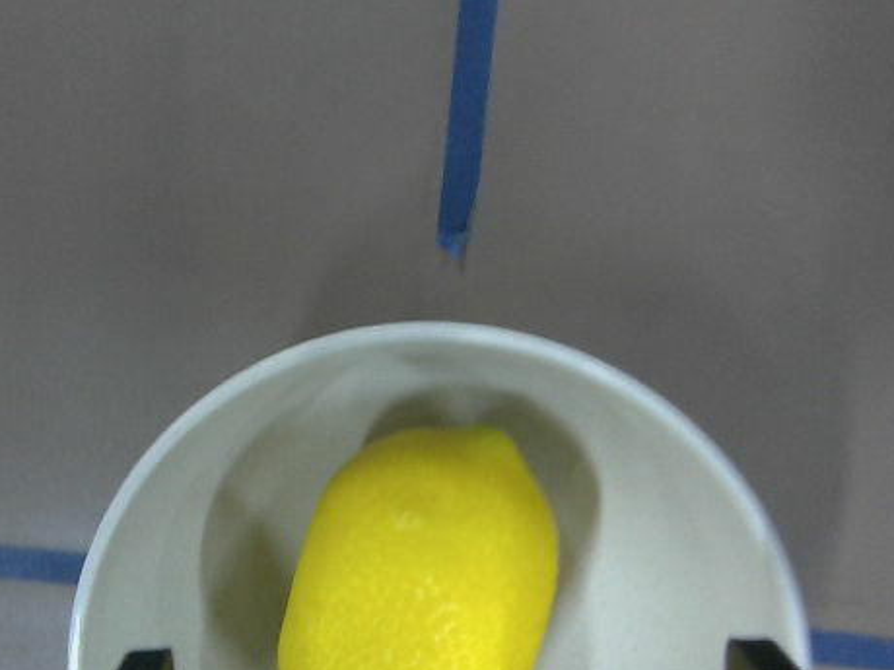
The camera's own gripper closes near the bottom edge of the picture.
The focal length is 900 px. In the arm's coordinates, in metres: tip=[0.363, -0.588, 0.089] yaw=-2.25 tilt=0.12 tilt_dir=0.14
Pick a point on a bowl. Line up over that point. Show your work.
Bowl: pixel (673, 566)
Spot straight below the gripper: (446, 605)
Offset right in the image ~ 0.053 m
Offset up in the image ~ 0.001 m
Image right, in the arm's axes = (cos(yaw), sin(yaw)) = (cos(-2.25), sin(-2.25)) = (-0.628, -0.778)
Image up, in the arm's axes = (-sin(yaw), cos(yaw)) = (0.778, -0.628)
Move = offset right * image right + offset up * image up = 0.053 * (-0.628, -0.778) + 0.001 * (0.778, -0.628) = (-0.033, -0.042) m
New position = tip + move = (0.363, -0.588) + (-0.033, -0.042) = (0.330, -0.630) m
Length of the move = sqrt((-0.033)**2 + (-0.042)**2) = 0.053 m
Lined up before moving (within 0.02 m)? 0.053 >= 0.02, so no
